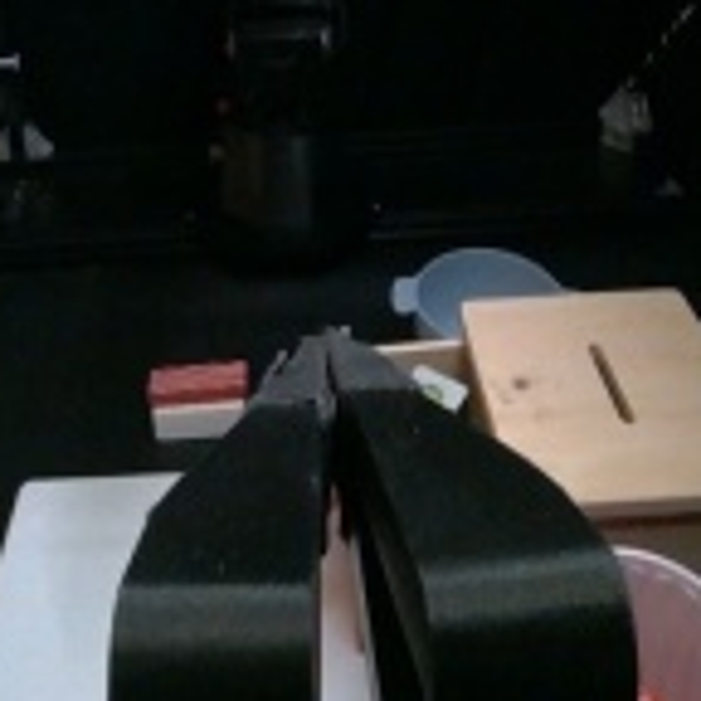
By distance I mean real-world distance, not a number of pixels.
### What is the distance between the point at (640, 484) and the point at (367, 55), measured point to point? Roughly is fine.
25 inches

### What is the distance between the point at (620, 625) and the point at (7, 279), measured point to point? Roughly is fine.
29 inches

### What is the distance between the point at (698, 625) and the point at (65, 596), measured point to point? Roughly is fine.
14 inches

